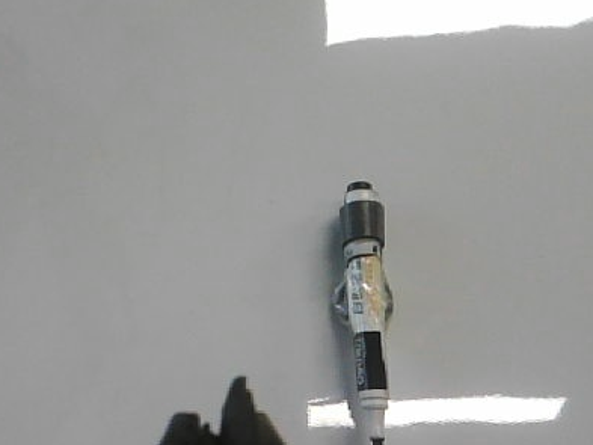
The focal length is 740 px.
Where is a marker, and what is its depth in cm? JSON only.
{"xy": [361, 213], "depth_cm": 37.1}
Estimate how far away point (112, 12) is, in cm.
43.9
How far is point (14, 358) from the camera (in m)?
0.390
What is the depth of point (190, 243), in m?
0.399
